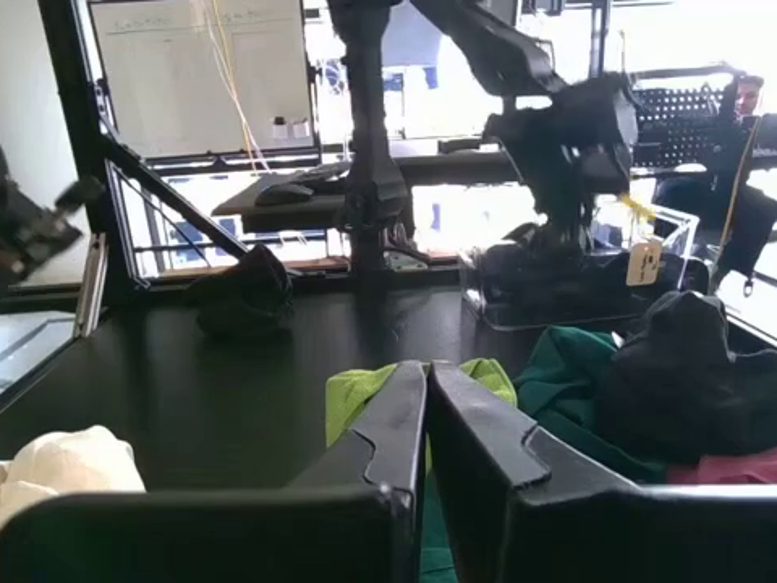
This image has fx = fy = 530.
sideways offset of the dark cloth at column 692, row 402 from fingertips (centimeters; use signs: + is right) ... +18
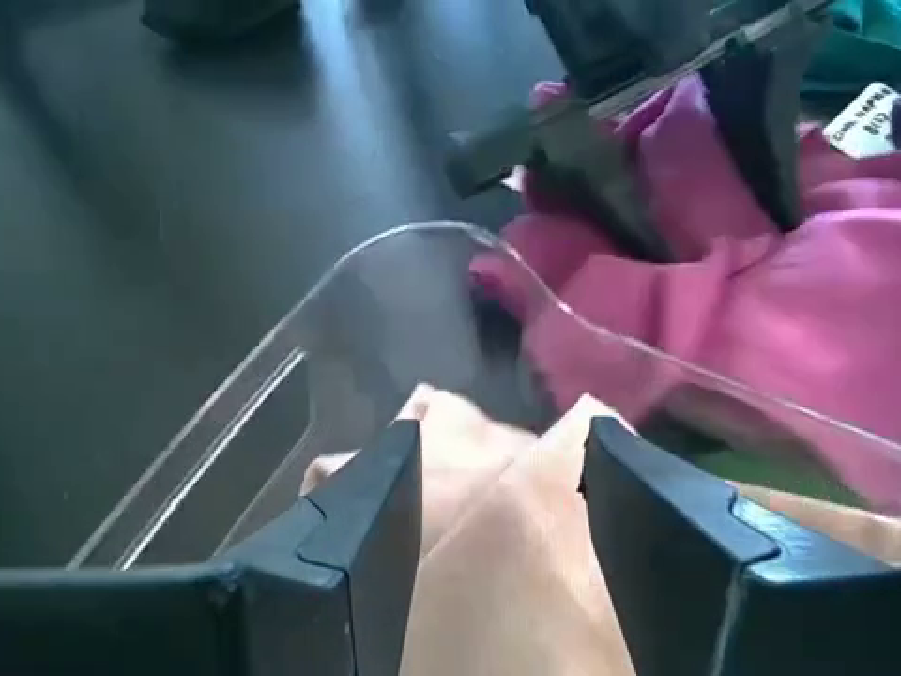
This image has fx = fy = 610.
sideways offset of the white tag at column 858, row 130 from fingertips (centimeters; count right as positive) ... +20
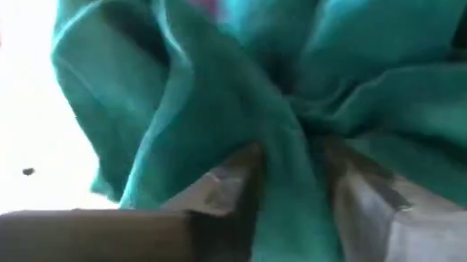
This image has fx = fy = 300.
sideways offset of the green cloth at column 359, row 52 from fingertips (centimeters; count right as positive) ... +2
